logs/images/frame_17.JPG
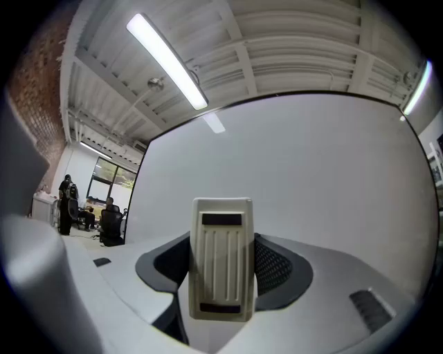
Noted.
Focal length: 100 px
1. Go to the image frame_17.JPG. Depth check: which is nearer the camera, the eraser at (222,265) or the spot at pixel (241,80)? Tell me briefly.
Going with the eraser at (222,265).
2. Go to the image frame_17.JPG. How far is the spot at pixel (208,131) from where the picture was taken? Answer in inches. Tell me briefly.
It's about 11.7 inches away.
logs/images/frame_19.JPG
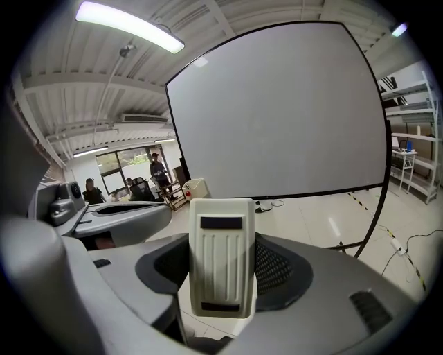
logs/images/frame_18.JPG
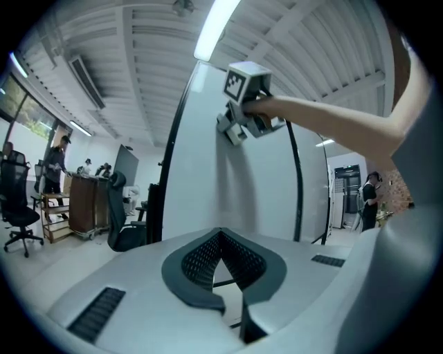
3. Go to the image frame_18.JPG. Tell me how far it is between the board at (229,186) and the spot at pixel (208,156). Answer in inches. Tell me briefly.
It's about 4.3 inches.
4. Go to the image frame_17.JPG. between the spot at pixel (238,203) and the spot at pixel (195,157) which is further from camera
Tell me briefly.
the spot at pixel (195,157)
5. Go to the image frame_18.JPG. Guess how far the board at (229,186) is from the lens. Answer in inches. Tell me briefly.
Looks like 12.4 inches.
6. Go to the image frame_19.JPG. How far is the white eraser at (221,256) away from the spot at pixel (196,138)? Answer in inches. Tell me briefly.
23.9 inches or so.
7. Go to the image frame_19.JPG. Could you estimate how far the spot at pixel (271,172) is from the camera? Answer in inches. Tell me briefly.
Roughly 18.1 inches.
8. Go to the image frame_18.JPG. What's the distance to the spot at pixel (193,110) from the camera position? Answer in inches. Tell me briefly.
The camera is 11.9 inches from the spot at pixel (193,110).
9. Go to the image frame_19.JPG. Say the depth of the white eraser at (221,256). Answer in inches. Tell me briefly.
Around 2.6 inches.
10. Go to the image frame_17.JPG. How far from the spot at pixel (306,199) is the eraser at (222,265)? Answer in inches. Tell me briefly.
Estimated: 6.0 inches.
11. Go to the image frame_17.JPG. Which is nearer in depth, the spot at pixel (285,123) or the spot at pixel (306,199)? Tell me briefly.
Should be the spot at pixel (306,199).
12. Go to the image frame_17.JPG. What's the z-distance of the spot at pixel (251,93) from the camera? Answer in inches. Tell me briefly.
I'd say 48.1 inches.
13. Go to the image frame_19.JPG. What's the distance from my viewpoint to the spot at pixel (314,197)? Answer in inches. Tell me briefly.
The depth is 15.5 inches.
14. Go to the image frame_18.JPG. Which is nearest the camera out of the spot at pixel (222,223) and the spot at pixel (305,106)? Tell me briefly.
Looks like the spot at pixel (305,106).
